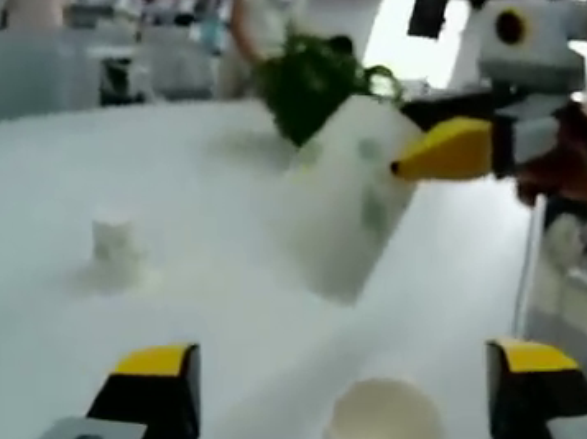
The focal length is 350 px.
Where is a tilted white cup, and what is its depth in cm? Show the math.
Location: (349, 204)
Edge pixels: (302, 270), (394, 104)
Size in pixels = √((394 - 302)² + (270 - 104)²) = 190 px
True size ≈ 8.3 cm
Distance from the camera = focal length × true size / size in pixels = 350 × 8.3 / 190 = 15.3 cm
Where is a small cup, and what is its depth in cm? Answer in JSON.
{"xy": [114, 240], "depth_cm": 30.5}
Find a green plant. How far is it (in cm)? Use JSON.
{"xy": [316, 81], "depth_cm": 68.9}
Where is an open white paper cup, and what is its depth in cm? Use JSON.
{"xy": [379, 431], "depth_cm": 17.3}
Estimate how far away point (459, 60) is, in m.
4.55
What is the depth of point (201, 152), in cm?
75.6
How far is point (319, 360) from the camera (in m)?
0.33
